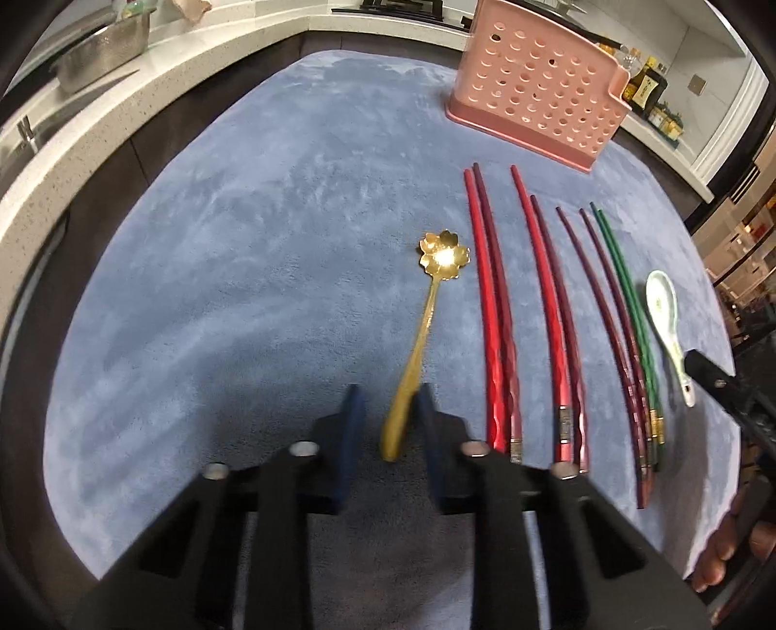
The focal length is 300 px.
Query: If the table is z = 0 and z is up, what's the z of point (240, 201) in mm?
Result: 0mm.
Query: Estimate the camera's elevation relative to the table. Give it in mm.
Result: 129mm.
